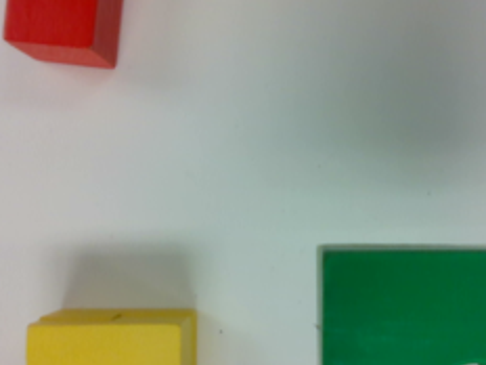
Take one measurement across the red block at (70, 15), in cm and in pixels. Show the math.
Real span ~ 3.6 cm
Edge pixels: (7, 9), (120, 20)
Apparent span = sqrt((120 - 7)**2 + (20 - 9)**2) = 114 px
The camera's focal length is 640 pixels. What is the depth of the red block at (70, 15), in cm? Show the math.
Depth = focal length * real span / apparent span = 640 * 3.6 / 114 = 20.2 cm
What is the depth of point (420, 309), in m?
0.109
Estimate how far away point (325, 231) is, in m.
0.227
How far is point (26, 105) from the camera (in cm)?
22.6
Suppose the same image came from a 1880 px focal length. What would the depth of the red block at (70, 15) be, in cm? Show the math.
Depth = focal length * real span / apparent span = 1880 * 3.6 / 114 = 59.4 cm
